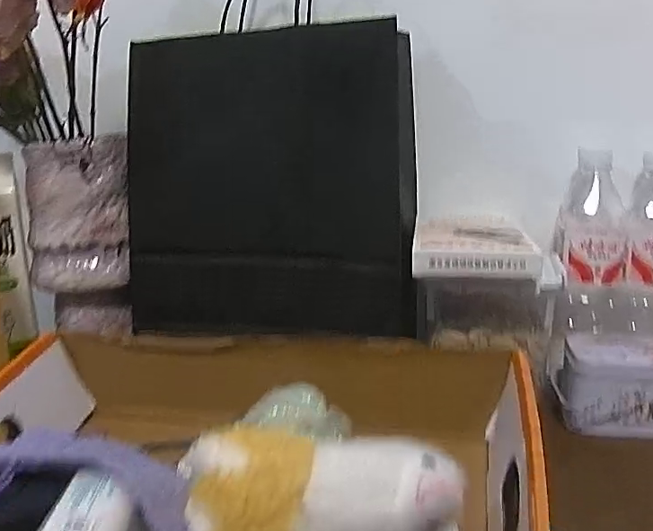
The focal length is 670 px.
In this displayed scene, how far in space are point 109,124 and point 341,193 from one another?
285mm

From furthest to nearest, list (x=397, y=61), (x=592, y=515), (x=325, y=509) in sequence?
(x=397, y=61), (x=592, y=515), (x=325, y=509)

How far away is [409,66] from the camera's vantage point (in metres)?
0.58

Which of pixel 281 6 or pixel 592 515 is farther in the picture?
pixel 281 6

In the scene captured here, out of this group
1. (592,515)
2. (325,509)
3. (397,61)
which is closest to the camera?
(325,509)

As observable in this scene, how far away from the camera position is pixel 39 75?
0.58 m

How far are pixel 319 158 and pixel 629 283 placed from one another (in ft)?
0.96

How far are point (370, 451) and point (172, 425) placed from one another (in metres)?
0.23

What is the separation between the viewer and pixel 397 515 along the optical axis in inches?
10.05

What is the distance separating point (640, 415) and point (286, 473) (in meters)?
0.36

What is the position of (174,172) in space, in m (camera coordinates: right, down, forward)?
(-0.131, -0.084, 0.574)

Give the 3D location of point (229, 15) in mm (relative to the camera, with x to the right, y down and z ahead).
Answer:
(-93, -249, 626)

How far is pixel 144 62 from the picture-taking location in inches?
22.56

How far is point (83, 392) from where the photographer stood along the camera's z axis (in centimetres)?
46.6

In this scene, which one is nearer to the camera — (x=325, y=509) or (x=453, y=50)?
(x=325, y=509)

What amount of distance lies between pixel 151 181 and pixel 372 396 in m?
0.29

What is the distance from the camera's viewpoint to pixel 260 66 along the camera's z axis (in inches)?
21.44

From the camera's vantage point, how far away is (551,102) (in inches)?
22.85

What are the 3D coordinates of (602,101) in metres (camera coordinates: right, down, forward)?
(0.250, -0.157, 0.569)

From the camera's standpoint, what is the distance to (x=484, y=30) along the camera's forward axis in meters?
0.58

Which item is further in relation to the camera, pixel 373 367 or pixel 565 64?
pixel 565 64

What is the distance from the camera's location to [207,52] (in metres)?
0.56

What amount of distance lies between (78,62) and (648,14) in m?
0.55
